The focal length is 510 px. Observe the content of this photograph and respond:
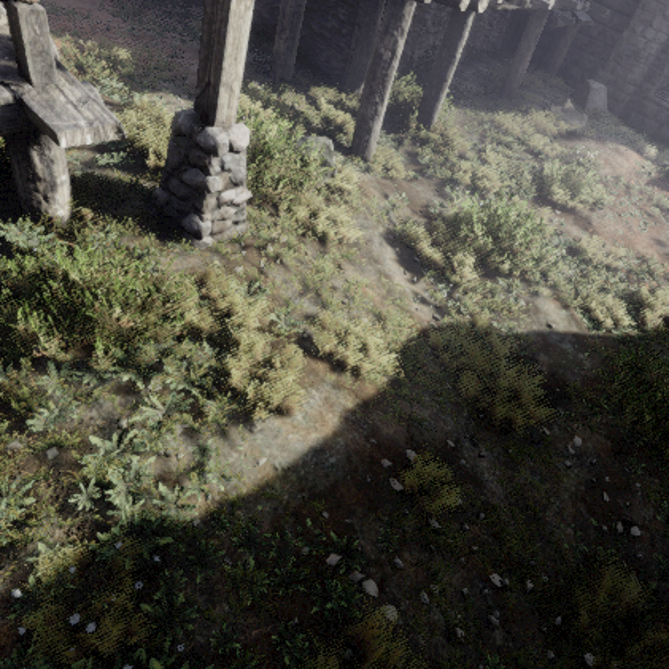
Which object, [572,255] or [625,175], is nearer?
[572,255]

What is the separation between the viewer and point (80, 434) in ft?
11.5

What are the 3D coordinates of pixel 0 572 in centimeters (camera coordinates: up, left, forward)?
(-122, 171, 283)

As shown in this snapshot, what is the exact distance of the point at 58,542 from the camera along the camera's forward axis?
3.09 metres

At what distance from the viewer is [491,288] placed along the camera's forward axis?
7.27 meters

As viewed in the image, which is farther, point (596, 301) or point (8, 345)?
point (596, 301)

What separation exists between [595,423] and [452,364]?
1.79m

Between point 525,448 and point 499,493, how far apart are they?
0.68m

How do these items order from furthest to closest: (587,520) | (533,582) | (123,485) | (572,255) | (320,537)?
(572,255) → (587,520) → (533,582) → (320,537) → (123,485)

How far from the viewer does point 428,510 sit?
13.7 feet

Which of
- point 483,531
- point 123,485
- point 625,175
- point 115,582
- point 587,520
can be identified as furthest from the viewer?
point 625,175

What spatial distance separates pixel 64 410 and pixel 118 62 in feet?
21.7

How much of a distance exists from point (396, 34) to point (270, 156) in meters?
3.30

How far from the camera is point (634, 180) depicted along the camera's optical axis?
35.9ft

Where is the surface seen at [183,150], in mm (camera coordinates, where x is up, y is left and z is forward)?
(1804, 1453, 4925)

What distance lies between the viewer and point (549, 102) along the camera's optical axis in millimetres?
13873

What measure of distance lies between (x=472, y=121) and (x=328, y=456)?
10.3m

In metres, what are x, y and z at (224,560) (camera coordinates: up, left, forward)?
(-1.39, 0.67, 3.32)

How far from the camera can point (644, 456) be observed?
5.77 meters

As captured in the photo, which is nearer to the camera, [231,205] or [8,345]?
[8,345]

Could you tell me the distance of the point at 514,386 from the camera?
579 cm

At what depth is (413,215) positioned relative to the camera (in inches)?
323

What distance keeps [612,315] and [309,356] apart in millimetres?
4969
